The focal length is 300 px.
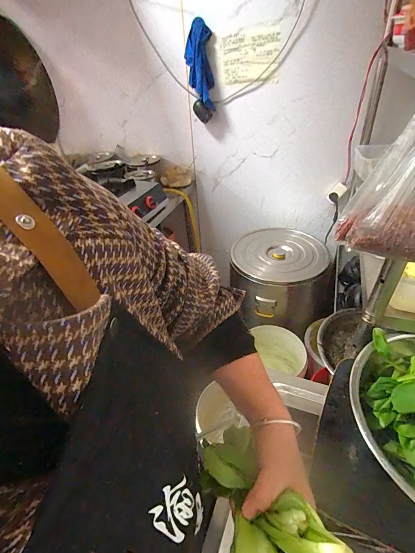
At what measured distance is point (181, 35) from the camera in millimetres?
1311

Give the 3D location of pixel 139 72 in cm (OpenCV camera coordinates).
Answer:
(-33.5, -100.6, 148.6)

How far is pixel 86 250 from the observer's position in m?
0.224

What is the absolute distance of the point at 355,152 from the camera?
52.47 inches

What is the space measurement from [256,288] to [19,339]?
123.9 centimetres

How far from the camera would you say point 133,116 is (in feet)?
5.285

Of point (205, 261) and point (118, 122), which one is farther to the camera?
point (118, 122)

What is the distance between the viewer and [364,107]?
4.198 feet

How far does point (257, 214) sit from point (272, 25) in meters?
0.803

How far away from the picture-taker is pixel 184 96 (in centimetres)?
145.1

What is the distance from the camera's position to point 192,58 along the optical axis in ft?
4.417

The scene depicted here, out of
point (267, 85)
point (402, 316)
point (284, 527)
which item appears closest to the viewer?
point (284, 527)

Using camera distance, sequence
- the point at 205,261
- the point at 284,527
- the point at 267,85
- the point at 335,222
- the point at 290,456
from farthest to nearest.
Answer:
1. the point at 335,222
2. the point at 267,85
3. the point at 205,261
4. the point at 290,456
5. the point at 284,527

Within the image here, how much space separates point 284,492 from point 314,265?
1.254 meters

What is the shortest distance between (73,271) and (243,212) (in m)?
1.527

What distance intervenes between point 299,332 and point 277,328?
4.01 inches

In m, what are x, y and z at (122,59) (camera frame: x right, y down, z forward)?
(-0.419, -1.065, 1.478)

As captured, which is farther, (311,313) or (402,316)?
(311,313)

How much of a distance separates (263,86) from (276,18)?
0.761 feet

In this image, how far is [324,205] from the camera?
5.001ft

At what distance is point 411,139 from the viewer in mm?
434

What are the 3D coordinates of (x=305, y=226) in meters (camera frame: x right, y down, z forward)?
(0.520, -0.263, 1.592)

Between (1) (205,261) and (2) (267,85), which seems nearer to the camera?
(1) (205,261)
